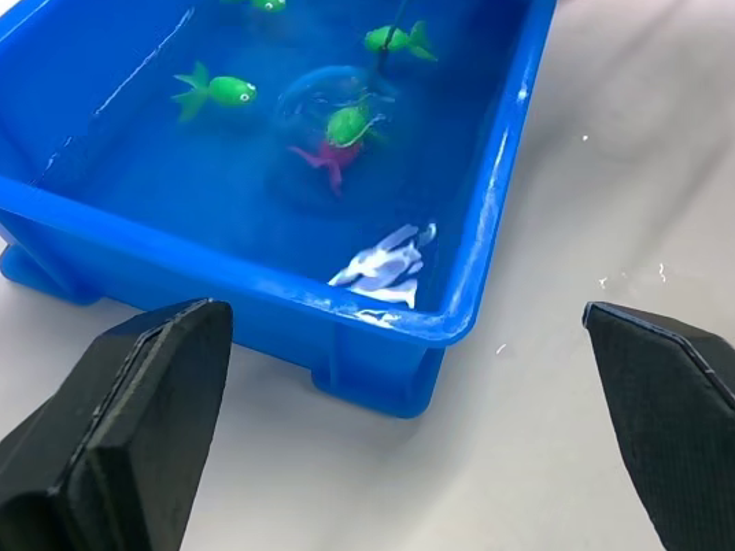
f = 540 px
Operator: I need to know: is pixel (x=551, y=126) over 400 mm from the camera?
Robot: no
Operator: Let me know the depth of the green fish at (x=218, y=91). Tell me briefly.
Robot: Somewhere near 259 mm.
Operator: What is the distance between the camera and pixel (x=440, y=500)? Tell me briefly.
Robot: Roughly 198 mm.
